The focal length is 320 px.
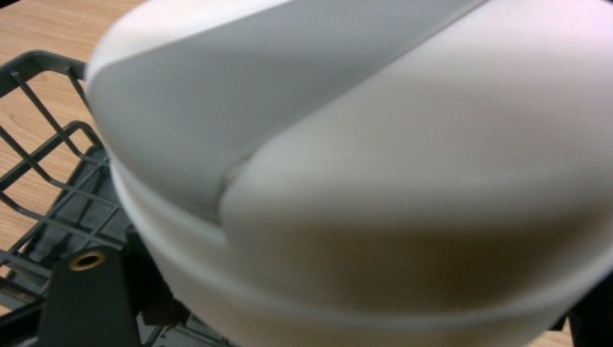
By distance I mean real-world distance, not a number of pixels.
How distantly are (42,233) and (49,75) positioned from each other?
0.20 metres

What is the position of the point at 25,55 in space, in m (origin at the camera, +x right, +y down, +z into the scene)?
(-0.129, -0.054, 0.144)

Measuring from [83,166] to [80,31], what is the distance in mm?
266

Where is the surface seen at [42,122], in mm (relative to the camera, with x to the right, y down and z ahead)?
(-218, -42, 258)

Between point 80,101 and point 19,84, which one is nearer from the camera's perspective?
point 19,84

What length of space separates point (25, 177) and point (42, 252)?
88 millimetres

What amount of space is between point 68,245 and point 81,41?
0.28 metres

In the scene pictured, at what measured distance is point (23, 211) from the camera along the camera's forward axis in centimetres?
15.7

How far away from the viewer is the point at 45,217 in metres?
0.17

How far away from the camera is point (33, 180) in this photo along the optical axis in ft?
0.71

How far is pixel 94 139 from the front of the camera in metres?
0.19

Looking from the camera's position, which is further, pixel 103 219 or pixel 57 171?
pixel 57 171

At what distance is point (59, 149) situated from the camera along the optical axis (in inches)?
9.37

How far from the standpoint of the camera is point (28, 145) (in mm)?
242

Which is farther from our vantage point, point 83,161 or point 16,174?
point 83,161

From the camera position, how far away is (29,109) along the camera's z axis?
10.51 inches

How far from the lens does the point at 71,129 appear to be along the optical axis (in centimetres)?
17.4

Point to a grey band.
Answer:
(250, 97)
